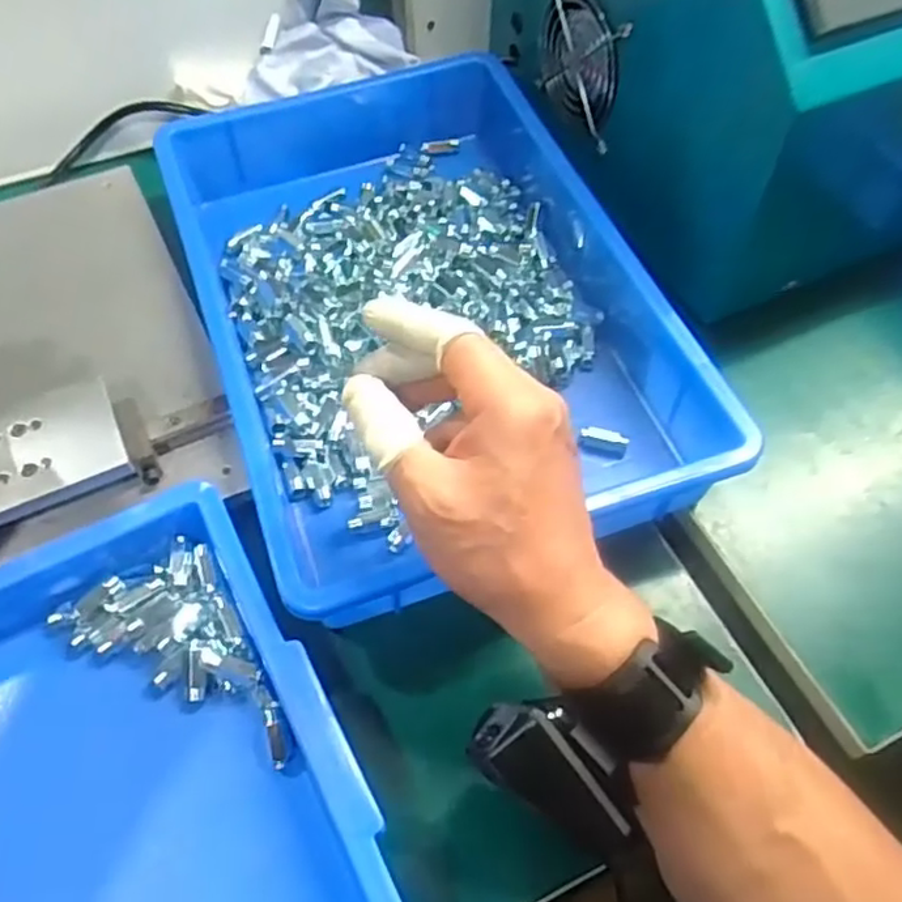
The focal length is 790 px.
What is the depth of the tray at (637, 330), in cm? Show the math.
Endpoints: (293, 98), (434, 595)
True size: about 31.1 cm
Size in the image = sqrt((434 - 293)^2 + (595 - 98)^2) = 517 px
Depth = focal length * true size / size in the image = 790 * 31.1 / 517 = 47.5 cm
